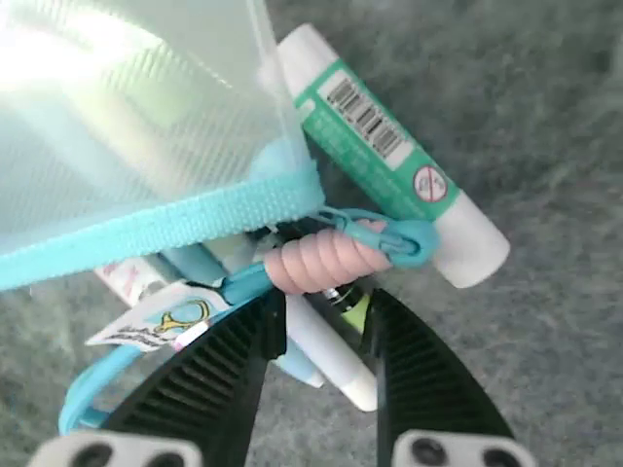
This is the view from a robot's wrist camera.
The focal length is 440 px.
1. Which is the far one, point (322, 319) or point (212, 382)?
point (322, 319)
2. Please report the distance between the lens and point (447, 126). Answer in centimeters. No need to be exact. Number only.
13
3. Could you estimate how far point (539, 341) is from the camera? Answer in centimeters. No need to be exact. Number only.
14
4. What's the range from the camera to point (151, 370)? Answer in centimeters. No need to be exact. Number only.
17
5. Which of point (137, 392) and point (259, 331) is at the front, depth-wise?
point (137, 392)
